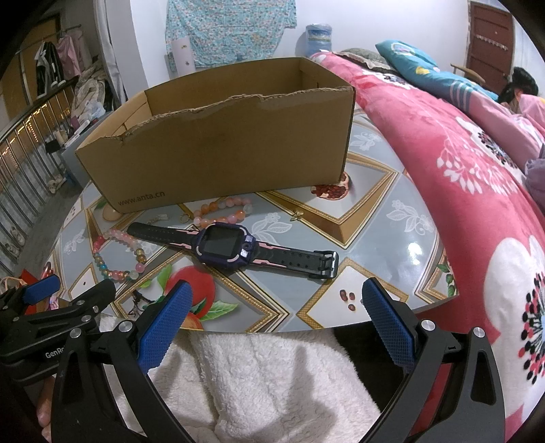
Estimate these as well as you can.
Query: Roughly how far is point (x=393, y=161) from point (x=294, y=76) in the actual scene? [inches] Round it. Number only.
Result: 8
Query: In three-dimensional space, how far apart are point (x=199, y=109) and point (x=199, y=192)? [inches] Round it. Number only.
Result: 4
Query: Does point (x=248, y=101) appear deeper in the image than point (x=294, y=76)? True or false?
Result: false
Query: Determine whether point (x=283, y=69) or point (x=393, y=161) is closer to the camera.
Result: point (x=393, y=161)
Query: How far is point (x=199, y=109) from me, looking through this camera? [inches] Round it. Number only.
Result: 6
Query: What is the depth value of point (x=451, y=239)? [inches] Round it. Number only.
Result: 7
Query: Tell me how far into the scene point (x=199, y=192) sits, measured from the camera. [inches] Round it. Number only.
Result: 8
